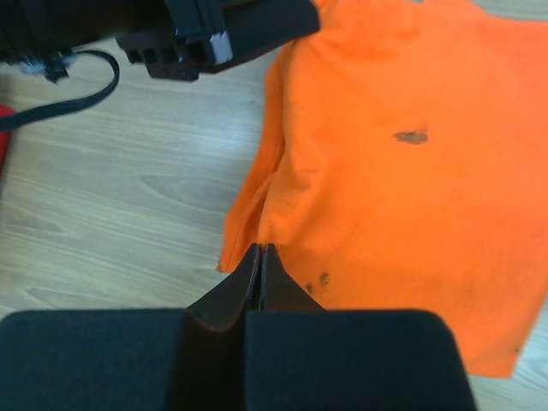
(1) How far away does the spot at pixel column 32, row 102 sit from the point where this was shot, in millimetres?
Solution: 331 millimetres
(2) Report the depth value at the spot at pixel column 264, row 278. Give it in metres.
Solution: 0.102 metres
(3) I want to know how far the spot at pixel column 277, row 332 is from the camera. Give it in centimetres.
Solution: 3.2 centimetres
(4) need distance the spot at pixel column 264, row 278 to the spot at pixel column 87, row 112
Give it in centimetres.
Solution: 29.5 centimetres
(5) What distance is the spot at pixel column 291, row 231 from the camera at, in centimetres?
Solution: 20.8 centimetres
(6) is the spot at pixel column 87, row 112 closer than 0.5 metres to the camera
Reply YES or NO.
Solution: YES
